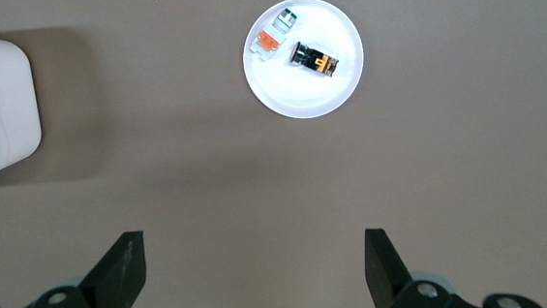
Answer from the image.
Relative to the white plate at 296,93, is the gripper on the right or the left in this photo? left
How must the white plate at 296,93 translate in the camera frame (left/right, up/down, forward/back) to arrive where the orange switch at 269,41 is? left: 0.042 metres, up: 0.078 metres, back: 0.035 metres
